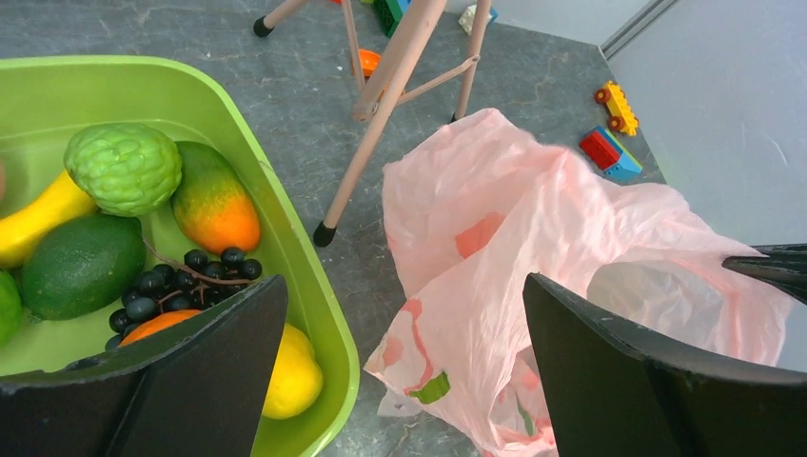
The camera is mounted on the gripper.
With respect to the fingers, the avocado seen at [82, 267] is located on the left.
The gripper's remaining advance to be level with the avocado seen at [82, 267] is 8.1 cm.
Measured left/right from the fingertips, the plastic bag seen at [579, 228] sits 8.8 cm right.
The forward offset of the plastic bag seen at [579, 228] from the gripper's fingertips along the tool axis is 5.1 cm.
